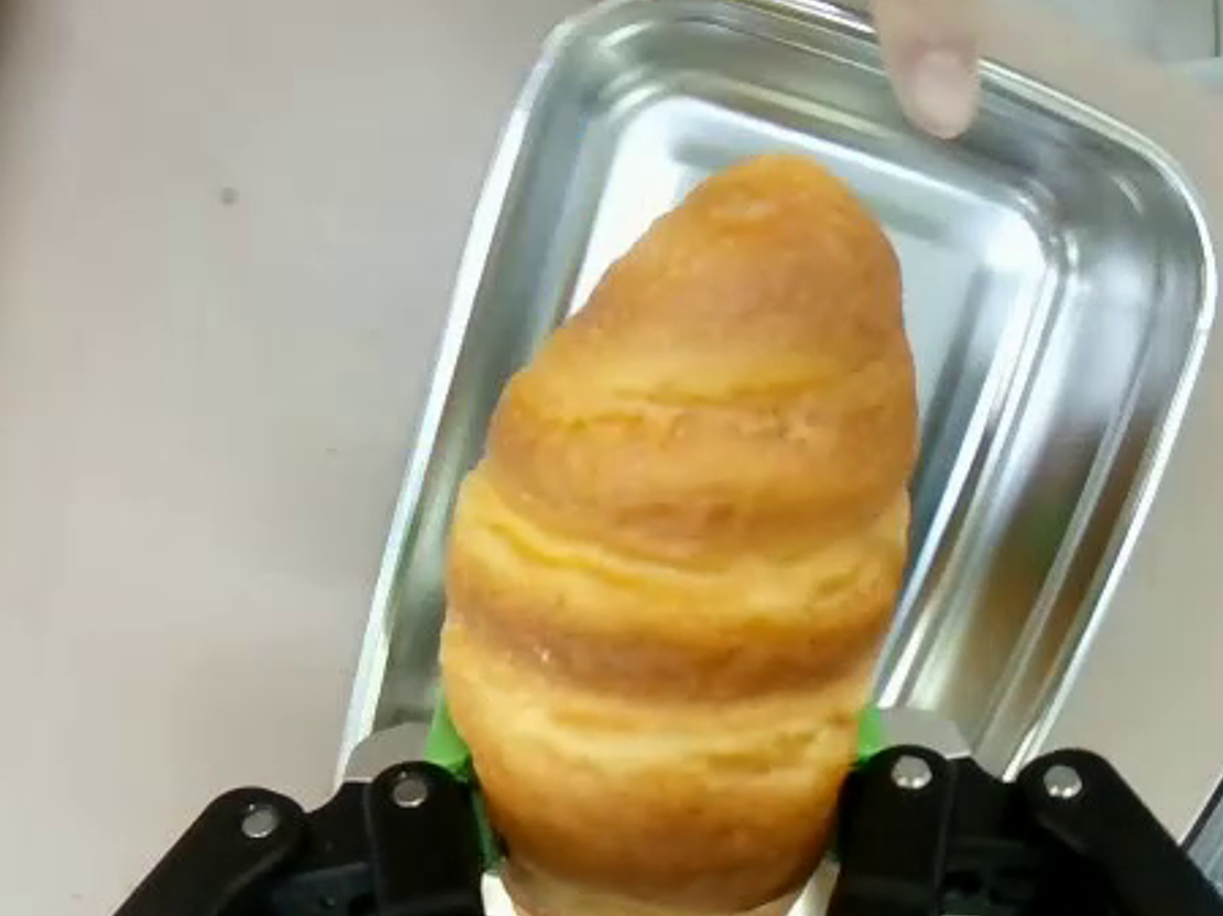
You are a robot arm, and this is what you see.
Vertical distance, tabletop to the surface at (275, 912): 13.1 centimetres
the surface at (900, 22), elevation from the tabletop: 6.3 centimetres
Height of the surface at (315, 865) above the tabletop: 12.7 centimetres
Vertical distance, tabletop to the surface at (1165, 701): 0.0 centimetres
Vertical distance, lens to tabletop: 20.8 centimetres
